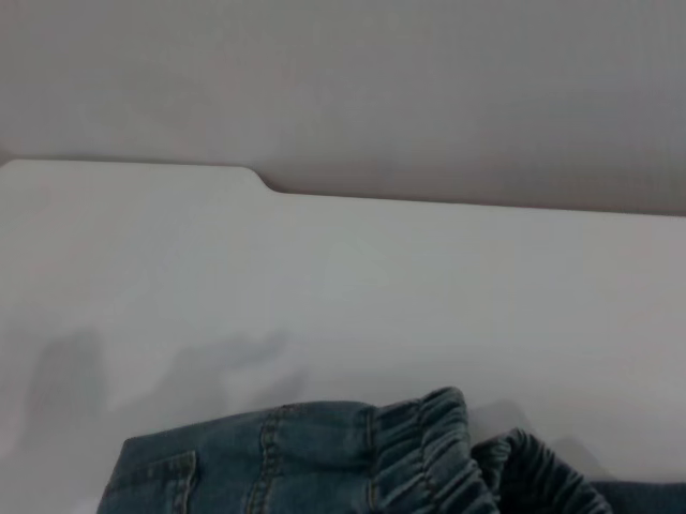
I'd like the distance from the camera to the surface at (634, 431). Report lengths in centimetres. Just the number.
26.7
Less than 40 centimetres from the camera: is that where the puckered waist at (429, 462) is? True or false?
True.
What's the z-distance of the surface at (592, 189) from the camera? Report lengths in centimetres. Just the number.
36.6
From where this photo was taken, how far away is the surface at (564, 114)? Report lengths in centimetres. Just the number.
33.0
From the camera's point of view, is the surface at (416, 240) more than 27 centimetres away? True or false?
True.
